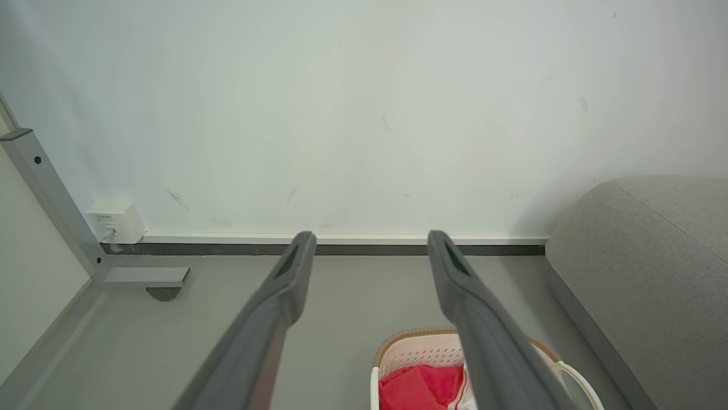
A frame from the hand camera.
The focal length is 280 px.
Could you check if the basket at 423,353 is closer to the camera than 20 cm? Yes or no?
No.

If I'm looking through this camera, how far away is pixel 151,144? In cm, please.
I'd say 56.8 cm.

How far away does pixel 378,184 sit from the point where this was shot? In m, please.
Somewhere near 0.664 m.

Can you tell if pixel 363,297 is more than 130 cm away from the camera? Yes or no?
No.

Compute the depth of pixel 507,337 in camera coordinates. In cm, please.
I'd estimate 6.5 cm.

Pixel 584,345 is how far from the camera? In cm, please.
Its depth is about 59.8 cm.

